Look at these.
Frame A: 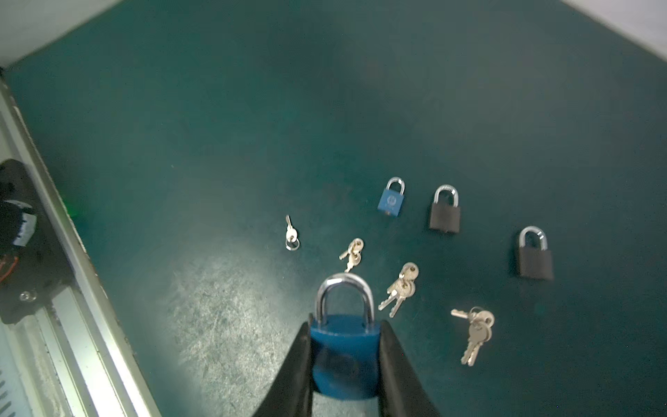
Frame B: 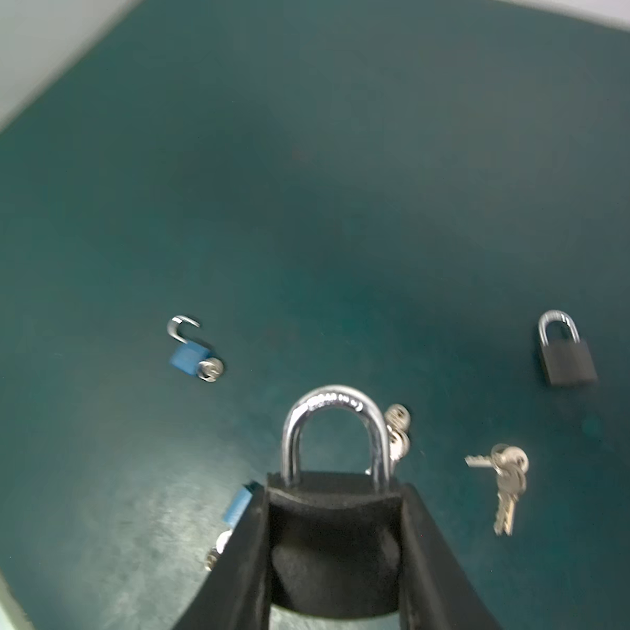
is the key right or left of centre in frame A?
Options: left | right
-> right
